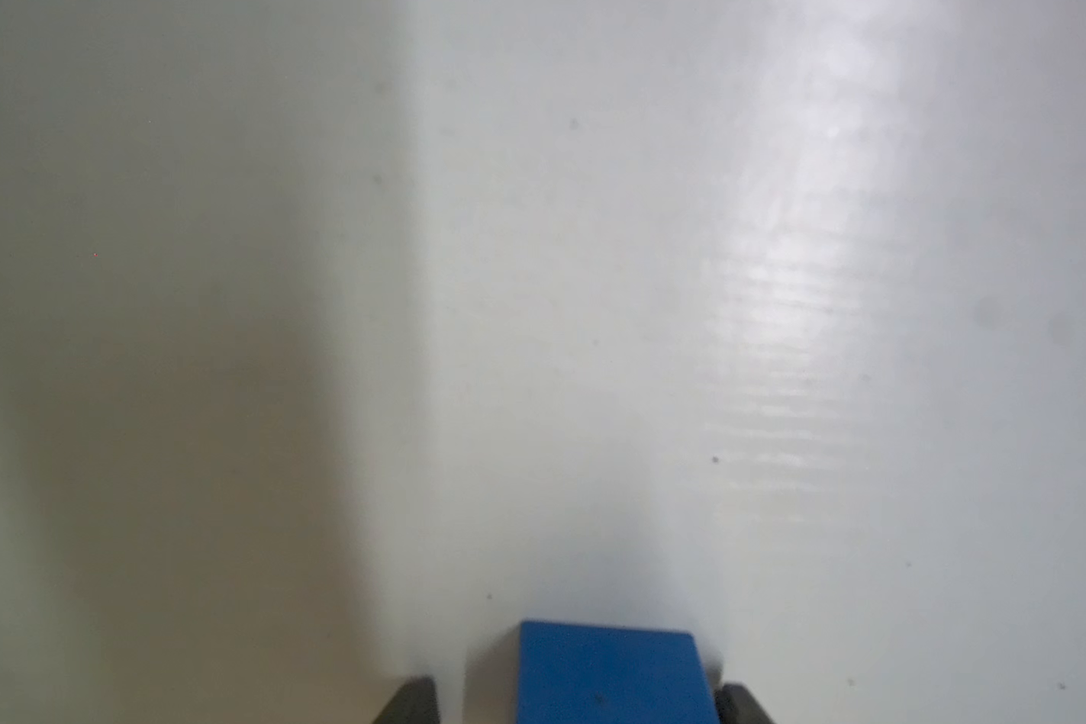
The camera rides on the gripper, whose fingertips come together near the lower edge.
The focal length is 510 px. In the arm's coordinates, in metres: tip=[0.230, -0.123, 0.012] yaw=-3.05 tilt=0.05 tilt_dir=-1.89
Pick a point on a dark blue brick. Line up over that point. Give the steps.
Dark blue brick: at (617, 703)
Where the gripper would land: (574, 709)
Gap right in the picture ~ 0.007 m
Gap up in the picture ~ 0.016 m
Picture right, in the arm's axes = (cos(yaw), sin(yaw)) = (cos(-3.05), sin(-3.05)) = (-0.996, -0.091)
Picture up, in the arm's axes = (-sin(yaw), cos(yaw)) = (0.091, -0.996)
Move = gap right * picture right + gap up * picture up = 0.007 * (-0.996, -0.091) + 0.016 * (0.091, -0.996) = (-0.006, -0.017) m
Target = tip + move = (0.230, -0.123) + (-0.006, -0.017) = (0.224, -0.140) m
Length of the move = sqrt((-0.006)**2 + (-0.017)**2) = 0.018 m
Lined up already (within 0.02 m)? 0.018 < 0.02, so yes
